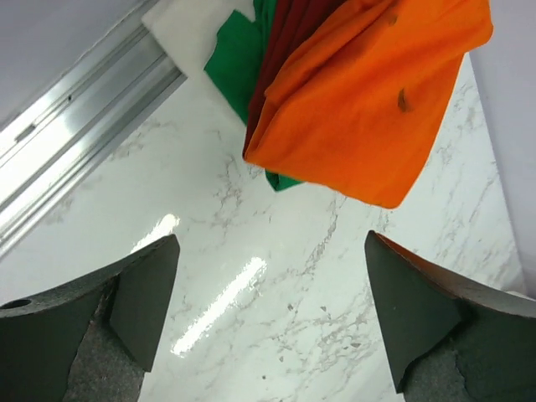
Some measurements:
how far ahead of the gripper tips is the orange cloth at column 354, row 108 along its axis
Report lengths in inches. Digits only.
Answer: 5.2
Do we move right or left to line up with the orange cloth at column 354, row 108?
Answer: right
